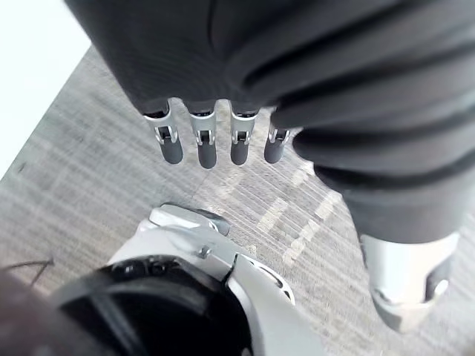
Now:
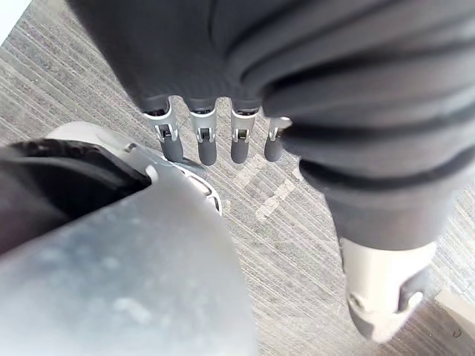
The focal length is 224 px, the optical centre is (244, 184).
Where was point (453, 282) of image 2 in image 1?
out of view
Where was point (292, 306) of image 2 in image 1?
out of view
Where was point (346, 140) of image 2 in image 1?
on the gripper
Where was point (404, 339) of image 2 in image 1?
out of view
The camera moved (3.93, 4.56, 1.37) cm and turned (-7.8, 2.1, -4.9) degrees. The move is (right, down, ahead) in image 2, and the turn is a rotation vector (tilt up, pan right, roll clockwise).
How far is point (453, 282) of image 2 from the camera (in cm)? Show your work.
In image 1: out of view, so can't triangulate
Depth ≈ 88.1 cm
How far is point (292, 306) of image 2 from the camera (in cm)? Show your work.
In image 1: out of view, so can't triangulate
Depth ≈ 78.3 cm
